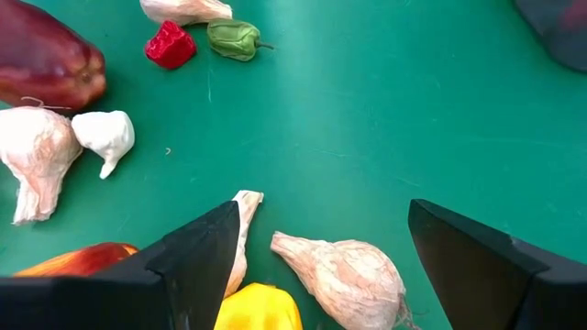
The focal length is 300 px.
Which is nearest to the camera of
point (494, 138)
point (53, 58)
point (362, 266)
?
point (362, 266)

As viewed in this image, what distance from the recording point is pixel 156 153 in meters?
0.203

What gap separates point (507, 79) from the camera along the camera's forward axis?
0.216 metres

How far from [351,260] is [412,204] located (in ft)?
0.153

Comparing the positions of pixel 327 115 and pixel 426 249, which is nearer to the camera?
pixel 426 249

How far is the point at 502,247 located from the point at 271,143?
0.152 metres

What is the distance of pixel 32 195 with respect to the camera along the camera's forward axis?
0.577ft

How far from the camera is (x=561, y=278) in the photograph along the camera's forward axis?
0.182ft

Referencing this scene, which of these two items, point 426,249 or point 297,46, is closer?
point 426,249

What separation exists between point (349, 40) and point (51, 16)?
20.3 centimetres

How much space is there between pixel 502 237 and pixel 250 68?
0.649 feet

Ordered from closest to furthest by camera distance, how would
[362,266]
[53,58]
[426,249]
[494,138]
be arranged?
1. [426,249]
2. [362,266]
3. [53,58]
4. [494,138]

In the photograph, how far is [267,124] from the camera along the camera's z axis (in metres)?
0.209

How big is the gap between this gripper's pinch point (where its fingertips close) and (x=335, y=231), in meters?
0.075

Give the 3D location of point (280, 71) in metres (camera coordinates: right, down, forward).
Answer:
(-0.010, -0.072, 0.226)

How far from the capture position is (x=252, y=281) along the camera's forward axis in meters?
0.170

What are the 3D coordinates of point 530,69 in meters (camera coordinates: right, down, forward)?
(0.176, -0.072, 0.219)

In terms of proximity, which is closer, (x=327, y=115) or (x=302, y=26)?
(x=327, y=115)

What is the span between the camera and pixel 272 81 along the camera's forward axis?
222 millimetres

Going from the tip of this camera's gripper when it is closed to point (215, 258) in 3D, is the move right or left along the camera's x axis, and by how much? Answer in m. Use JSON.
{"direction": "left", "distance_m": 0.032}

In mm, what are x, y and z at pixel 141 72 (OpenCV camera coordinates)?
(-117, -72, 229)

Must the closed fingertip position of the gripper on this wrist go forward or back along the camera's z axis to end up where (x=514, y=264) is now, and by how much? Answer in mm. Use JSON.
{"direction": "back", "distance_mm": 47}

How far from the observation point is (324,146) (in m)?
0.201

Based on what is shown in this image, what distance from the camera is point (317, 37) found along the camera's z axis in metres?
0.237

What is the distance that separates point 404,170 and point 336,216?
0.180ft

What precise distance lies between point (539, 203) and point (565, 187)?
0.070 ft

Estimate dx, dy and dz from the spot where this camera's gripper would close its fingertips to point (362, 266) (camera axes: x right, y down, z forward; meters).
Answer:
(0.021, 0.027, 0.025)
